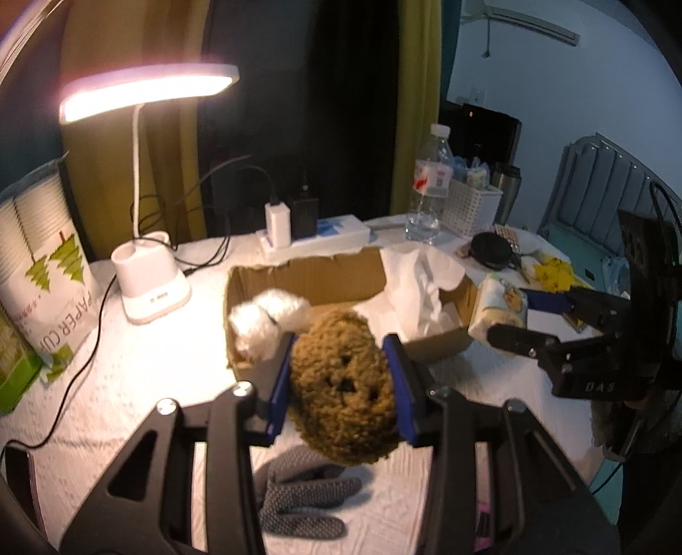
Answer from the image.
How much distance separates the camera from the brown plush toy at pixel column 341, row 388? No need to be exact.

Maybe 9cm.

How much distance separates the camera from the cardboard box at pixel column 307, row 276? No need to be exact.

Maybe 30cm.

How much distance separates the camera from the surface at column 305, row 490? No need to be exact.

Maybe 14cm.

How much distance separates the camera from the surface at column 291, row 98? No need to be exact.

Maybe 69cm.

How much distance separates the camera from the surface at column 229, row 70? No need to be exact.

Maybe 16cm.

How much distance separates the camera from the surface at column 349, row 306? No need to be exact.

Maybe 33cm.

